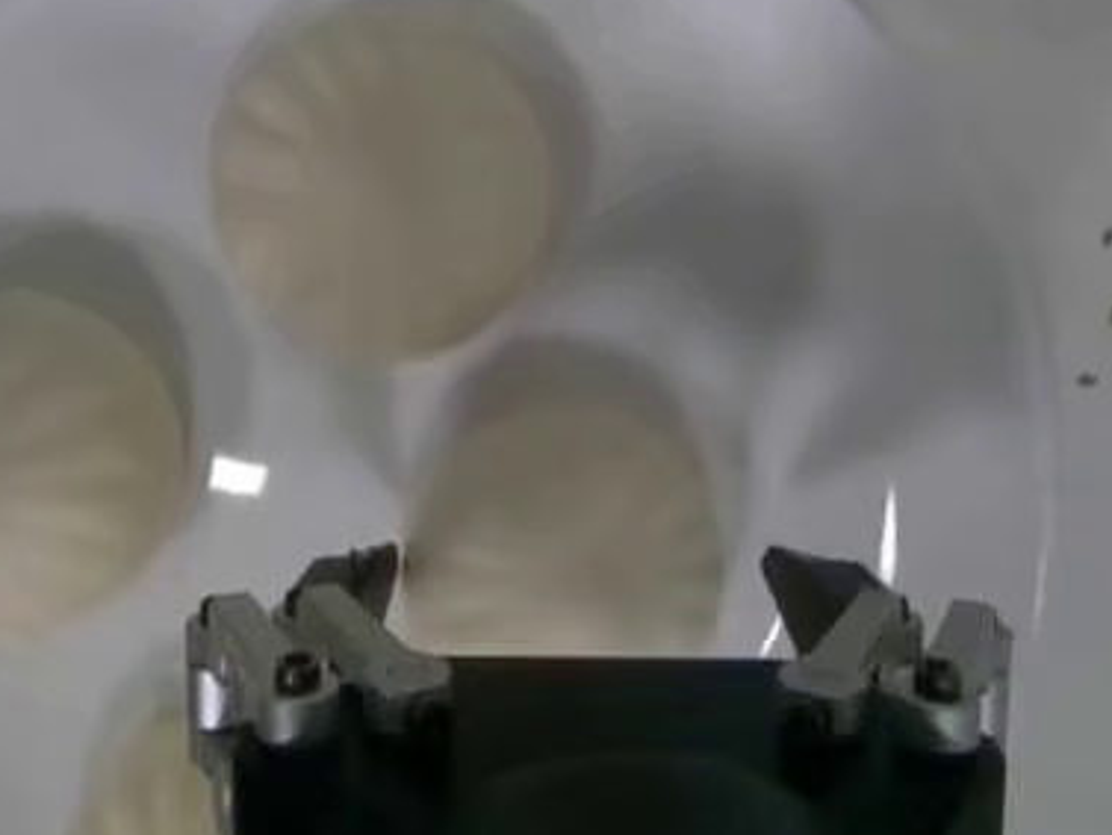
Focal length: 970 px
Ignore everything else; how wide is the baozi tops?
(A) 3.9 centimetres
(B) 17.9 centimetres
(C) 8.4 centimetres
C
